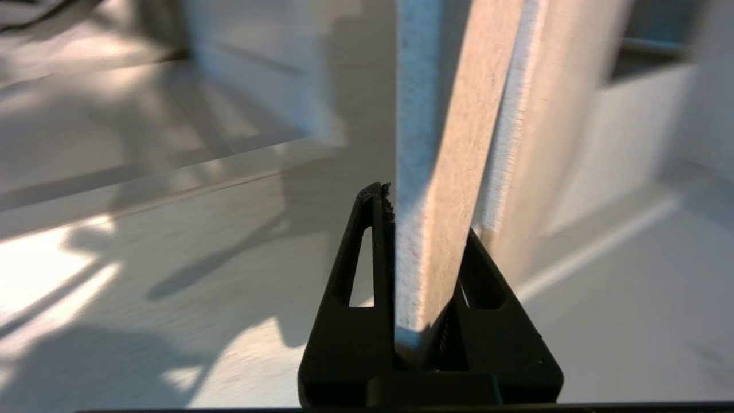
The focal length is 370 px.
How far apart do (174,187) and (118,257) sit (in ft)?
0.15

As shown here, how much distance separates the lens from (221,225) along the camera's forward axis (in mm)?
222

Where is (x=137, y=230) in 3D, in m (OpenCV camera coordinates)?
(-0.124, 0.012, 0.198)

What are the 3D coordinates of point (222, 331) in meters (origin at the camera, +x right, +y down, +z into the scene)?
(-0.098, 0.083, 0.248)

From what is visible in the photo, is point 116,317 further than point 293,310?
No

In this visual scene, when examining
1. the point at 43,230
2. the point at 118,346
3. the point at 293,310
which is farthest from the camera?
the point at 293,310

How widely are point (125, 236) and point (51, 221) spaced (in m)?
0.03

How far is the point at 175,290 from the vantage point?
0.22 metres

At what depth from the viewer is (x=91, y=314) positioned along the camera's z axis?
20.1cm

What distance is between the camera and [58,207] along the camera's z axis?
0.634ft

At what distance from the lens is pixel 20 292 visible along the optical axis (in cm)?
18.1

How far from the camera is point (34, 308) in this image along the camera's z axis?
186 millimetres

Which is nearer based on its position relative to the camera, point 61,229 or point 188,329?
point 61,229

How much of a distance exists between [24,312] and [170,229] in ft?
0.25

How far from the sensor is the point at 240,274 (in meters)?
0.24

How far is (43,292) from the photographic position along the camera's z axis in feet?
0.61

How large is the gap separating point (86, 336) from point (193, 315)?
0.06m
